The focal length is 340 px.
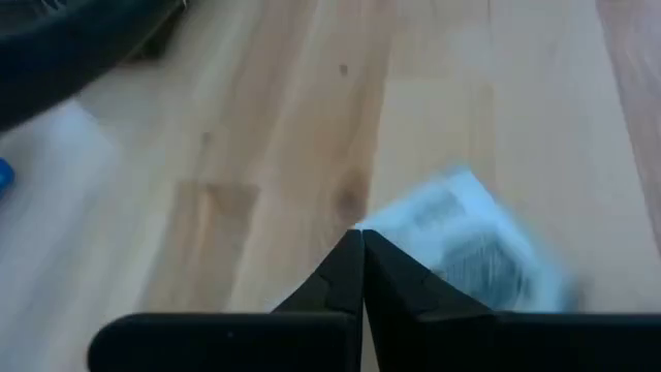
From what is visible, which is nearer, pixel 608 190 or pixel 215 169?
pixel 608 190

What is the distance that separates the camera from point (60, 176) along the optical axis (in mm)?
160

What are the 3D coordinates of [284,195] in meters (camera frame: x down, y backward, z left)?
(0.002, -0.127, 0.018)

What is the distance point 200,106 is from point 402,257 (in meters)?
0.128

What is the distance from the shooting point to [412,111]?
13.3 centimetres

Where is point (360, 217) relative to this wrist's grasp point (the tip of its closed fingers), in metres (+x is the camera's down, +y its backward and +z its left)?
(-0.009, -0.007, 0.000)

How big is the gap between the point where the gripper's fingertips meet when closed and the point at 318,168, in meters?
0.037

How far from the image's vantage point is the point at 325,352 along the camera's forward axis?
0.118ft

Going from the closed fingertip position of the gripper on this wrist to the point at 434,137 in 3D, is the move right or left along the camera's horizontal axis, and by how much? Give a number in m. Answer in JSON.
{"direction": "right", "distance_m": 0.028}

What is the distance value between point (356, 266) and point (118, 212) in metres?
0.118

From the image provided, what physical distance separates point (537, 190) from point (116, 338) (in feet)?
0.384

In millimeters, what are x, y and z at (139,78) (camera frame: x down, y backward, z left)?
(-61, -183, 106)

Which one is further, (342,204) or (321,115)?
(321,115)

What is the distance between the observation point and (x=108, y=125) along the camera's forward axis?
0.558 feet

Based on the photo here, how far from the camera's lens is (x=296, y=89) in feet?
0.500

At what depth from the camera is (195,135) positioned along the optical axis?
15.5 cm

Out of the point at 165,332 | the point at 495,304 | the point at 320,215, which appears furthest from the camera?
the point at 320,215

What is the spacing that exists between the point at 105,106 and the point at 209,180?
8.8cm

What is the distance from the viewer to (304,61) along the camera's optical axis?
0.160 m

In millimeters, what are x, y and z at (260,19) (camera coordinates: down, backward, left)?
(-96, -187, 40)

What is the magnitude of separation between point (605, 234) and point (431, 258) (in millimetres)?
52

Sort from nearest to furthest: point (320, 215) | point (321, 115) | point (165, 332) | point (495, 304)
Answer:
1. point (165, 332)
2. point (495, 304)
3. point (320, 215)
4. point (321, 115)

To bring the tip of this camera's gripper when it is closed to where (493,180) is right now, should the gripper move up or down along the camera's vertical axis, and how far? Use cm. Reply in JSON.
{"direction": "up", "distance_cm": 2.2}

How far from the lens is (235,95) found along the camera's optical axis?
0.533 ft

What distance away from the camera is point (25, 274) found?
13.7cm

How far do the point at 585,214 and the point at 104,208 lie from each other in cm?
18.3
